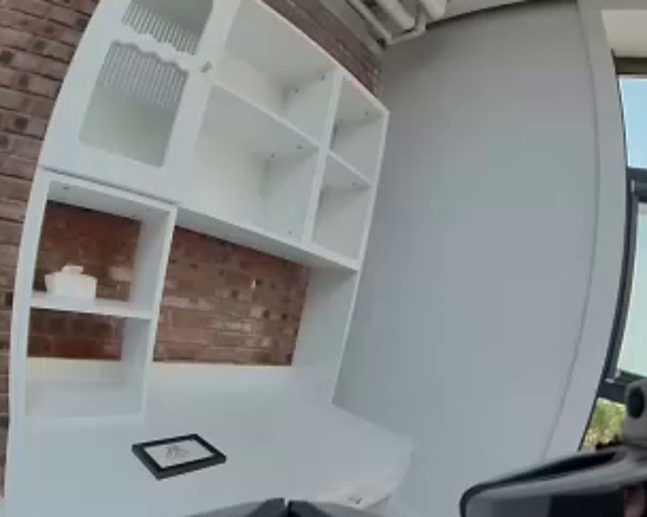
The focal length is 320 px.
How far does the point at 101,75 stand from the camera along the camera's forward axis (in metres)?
0.55

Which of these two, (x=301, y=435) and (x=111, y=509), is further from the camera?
(x=301, y=435)

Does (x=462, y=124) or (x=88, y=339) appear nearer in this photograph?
(x=88, y=339)

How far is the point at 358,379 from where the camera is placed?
4.672 ft

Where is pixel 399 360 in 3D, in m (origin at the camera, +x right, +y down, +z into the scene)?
(0.336, 0.431, 1.338)

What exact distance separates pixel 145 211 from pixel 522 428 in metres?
1.37

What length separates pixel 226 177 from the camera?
1063 millimetres

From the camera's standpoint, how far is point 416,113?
166.2cm

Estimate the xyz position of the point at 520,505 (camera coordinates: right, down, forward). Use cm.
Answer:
(9.1, 10.0, 10.3)

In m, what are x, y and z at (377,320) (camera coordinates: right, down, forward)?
(0.253, 0.277, 1.461)

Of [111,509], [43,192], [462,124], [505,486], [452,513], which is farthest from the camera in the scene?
[462,124]

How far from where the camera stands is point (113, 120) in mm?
577

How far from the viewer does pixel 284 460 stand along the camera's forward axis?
602 millimetres

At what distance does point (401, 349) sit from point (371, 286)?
0.34 m

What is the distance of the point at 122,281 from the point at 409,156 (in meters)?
1.39

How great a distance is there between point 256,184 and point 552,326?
1.17 m

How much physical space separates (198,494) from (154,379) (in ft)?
1.80

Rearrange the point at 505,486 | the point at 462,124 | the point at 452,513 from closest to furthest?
the point at 505,486 < the point at 452,513 < the point at 462,124

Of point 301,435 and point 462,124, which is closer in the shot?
point 301,435

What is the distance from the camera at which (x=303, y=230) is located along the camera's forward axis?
39.29 inches

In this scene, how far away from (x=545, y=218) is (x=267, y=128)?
1.05 m

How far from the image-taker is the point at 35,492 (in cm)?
26.5

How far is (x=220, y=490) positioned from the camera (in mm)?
430
